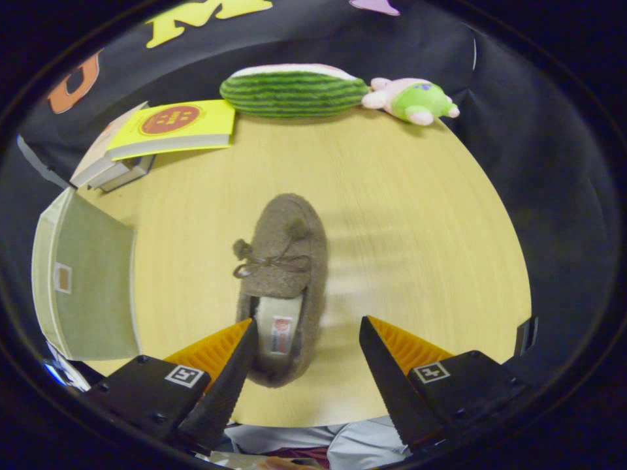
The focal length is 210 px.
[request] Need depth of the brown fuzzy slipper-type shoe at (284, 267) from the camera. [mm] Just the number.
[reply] 181
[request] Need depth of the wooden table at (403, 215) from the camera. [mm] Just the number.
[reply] 286
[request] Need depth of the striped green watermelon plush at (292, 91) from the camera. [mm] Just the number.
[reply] 293
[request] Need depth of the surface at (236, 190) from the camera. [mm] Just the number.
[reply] 317
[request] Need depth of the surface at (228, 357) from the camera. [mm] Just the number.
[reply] 91
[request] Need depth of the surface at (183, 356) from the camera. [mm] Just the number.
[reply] 82
